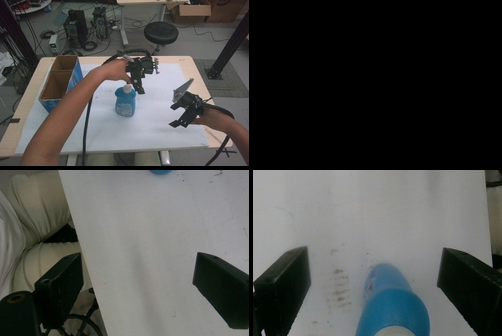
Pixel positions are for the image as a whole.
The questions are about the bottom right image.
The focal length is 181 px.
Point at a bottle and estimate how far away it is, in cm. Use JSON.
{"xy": [393, 309], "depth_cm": 11.9}
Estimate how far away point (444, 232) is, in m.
0.275
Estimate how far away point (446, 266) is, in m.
0.096
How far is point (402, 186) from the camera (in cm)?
27.7
